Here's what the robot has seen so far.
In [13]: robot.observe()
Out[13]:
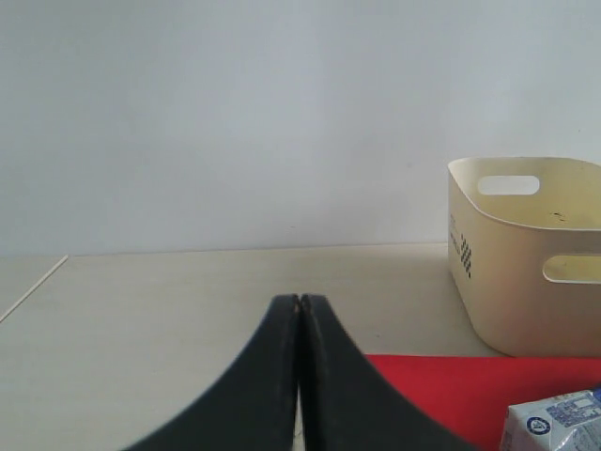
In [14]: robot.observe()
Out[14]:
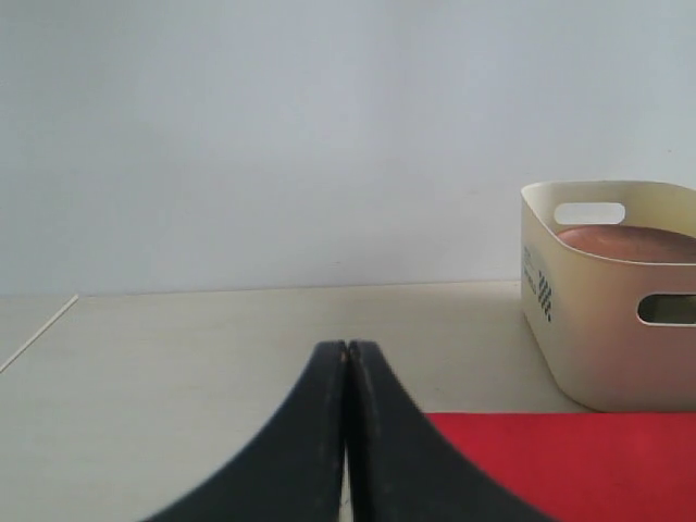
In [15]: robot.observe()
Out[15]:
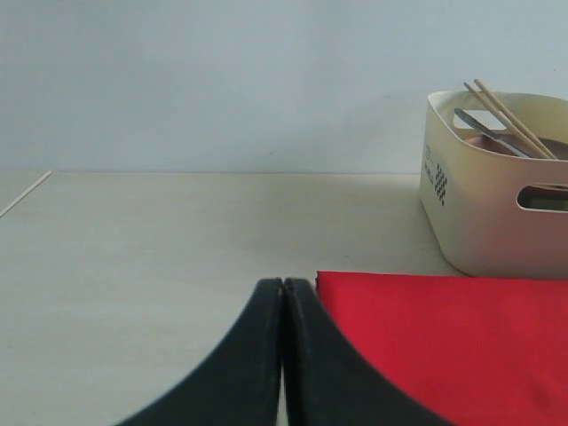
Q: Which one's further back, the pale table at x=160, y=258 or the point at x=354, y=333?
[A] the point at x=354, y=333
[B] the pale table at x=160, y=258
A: B
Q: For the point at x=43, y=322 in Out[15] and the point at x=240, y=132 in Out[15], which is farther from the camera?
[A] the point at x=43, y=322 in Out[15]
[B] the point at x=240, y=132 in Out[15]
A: B
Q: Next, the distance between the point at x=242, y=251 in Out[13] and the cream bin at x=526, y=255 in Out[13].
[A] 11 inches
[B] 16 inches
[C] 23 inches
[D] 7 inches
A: B
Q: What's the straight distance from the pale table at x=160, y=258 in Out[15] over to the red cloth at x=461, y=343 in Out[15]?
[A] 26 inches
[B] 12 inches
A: B
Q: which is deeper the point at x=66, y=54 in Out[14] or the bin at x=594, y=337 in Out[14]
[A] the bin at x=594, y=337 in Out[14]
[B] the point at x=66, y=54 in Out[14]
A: B
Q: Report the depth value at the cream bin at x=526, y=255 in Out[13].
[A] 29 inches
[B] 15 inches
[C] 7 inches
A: B
